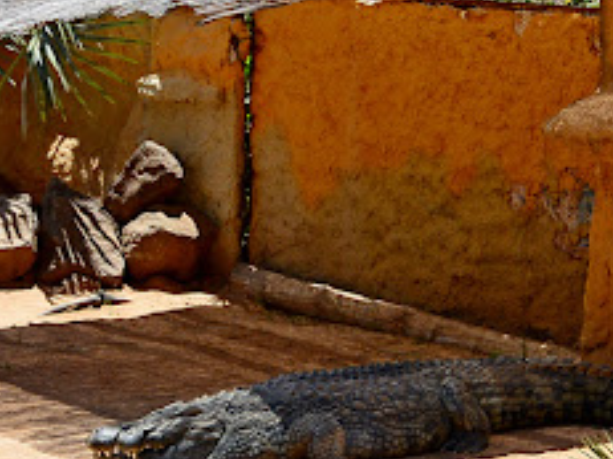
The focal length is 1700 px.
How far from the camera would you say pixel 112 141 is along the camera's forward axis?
37.6 ft

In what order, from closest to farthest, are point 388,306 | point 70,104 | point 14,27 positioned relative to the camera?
point 14,27
point 388,306
point 70,104

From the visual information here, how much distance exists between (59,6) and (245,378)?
6.61ft

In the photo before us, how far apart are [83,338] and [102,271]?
1.30 metres

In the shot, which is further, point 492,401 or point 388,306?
point 388,306

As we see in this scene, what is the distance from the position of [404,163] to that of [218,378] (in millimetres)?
1873

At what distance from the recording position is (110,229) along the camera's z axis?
425 inches

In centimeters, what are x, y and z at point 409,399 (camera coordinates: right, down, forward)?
(41, 68, 689)

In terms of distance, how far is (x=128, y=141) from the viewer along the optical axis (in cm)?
1132

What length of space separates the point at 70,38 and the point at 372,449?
529 cm

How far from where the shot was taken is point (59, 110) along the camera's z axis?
37.4ft

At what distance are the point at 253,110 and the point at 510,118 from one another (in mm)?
2128

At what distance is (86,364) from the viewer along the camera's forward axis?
8.64 meters

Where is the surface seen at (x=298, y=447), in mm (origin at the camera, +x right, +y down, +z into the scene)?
(-32, 836, 6587)

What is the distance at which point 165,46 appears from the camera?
11.0m

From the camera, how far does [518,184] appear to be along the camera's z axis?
8.96m

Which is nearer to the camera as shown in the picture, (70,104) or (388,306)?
(388,306)

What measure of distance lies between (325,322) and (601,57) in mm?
2714

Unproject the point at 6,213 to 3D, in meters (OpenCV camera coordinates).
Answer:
(-1.92, -0.10, 10.81)

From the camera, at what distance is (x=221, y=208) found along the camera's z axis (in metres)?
10.8

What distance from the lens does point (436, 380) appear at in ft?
23.2

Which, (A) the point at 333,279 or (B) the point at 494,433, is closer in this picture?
(B) the point at 494,433

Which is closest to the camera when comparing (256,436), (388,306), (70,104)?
(256,436)
